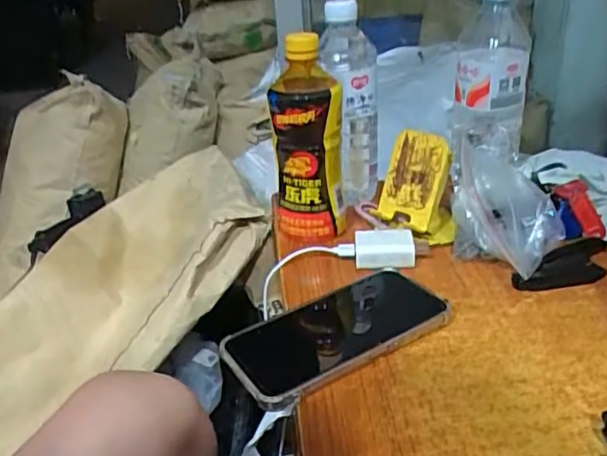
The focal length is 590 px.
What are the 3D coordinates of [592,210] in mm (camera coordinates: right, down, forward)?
(272, -17, 551)

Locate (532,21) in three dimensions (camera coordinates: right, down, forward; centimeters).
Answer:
(55.2, -49.9, 141.3)

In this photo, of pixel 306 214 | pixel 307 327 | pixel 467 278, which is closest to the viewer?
pixel 467 278

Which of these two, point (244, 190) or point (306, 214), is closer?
point (306, 214)

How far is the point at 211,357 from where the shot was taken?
2.778 ft

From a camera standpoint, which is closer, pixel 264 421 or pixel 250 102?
pixel 264 421

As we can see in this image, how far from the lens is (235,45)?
1.879 meters

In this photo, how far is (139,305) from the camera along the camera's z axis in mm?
780

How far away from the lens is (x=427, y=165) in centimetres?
55.1

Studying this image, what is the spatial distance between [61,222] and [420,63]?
34.32 inches

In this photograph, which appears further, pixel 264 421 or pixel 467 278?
pixel 264 421

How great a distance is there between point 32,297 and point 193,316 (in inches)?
9.01

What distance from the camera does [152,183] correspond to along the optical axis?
0.835 m

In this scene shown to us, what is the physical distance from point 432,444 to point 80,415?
0.210 meters

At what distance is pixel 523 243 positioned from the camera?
1.601ft

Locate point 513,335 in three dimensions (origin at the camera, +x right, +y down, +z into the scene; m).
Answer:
(0.157, 0.080, 0.437)

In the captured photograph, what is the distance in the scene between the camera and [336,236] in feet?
1.922

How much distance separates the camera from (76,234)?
0.800 metres

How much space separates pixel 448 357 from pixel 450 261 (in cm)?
13.3

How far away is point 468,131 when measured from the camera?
61.0 cm

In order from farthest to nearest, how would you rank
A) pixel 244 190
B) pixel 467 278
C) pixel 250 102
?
pixel 250 102
pixel 244 190
pixel 467 278

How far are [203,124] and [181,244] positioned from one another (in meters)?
0.670

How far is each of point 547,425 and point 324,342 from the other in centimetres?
31.6
